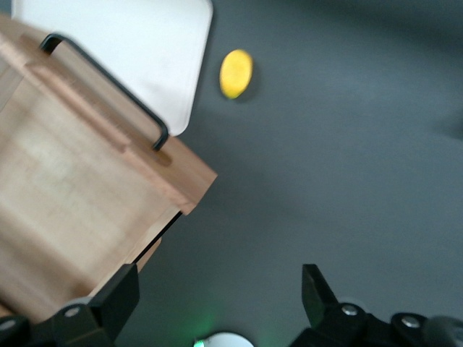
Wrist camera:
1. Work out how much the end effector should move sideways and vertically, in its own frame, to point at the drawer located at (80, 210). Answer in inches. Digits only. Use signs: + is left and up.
[+7.9, -0.9]
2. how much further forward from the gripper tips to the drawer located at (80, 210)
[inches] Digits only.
8.6
